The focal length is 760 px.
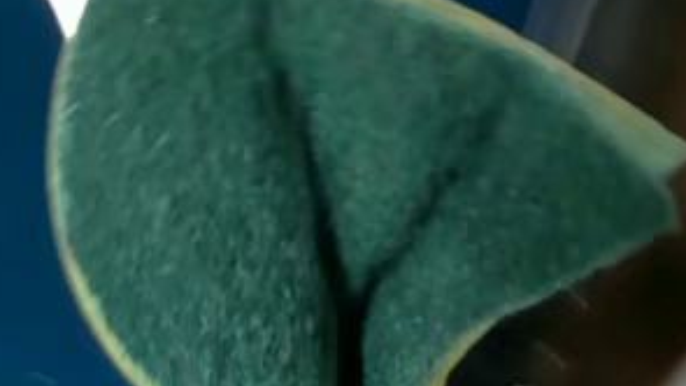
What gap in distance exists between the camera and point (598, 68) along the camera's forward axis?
180 mm

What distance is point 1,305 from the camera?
0.628 ft

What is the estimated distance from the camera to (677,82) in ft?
0.59

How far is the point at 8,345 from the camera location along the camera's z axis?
0.633 ft

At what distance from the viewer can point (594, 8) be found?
0.580 feet

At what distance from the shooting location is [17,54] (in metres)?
0.18

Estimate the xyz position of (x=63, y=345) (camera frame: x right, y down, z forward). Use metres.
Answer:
(-0.073, 0.040, 0.192)

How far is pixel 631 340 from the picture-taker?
19.0 centimetres

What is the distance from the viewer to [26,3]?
0.18 meters

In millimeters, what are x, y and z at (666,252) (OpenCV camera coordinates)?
(79, 15, 186)

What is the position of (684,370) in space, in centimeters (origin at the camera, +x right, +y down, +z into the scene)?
(8.6, 4.5, 19.1)

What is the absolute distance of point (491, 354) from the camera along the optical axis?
0.19 m
